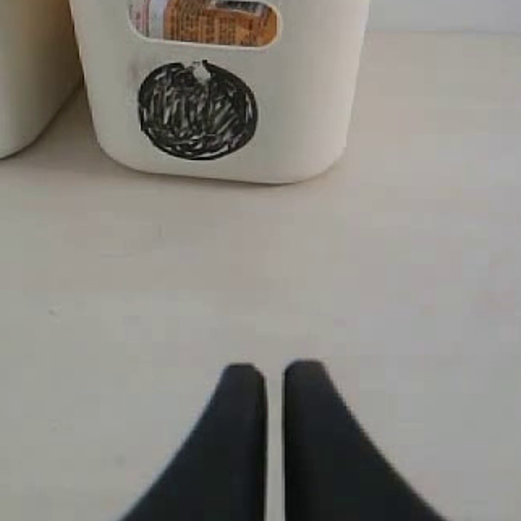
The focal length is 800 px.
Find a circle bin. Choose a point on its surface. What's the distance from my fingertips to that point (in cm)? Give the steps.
Where the fingertips would meet: at (275, 415), depth ≈ 12.0 cm
Circle bin: at (290, 88), depth ≈ 43.0 cm
Forward = object depth - fingertip depth = 43.0 - 12.0 = 31.0 cm
Right of the fingertips ≈ 0.7 cm
Down from the fingertips ≈ -9.4 cm
Distance = √(forward² + right² + down²) = √(31.0² + 0.7² + (-9.4)²) = 32.4 cm
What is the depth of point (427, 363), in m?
0.37
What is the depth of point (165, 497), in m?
0.08
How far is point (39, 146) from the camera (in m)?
0.51
